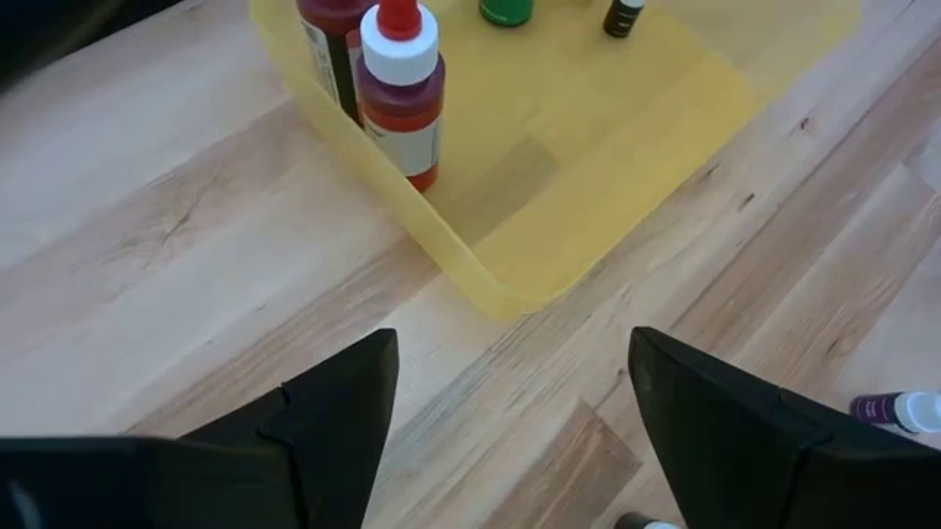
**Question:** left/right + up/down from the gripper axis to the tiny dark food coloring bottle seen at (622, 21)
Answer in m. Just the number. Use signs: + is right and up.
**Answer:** (0.08, 0.10)

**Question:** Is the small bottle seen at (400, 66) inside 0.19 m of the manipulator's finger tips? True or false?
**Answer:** true

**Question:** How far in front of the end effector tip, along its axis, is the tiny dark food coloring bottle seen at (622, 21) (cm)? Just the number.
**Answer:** 23

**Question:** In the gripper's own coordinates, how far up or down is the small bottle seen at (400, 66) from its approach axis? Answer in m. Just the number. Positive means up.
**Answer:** 0.07

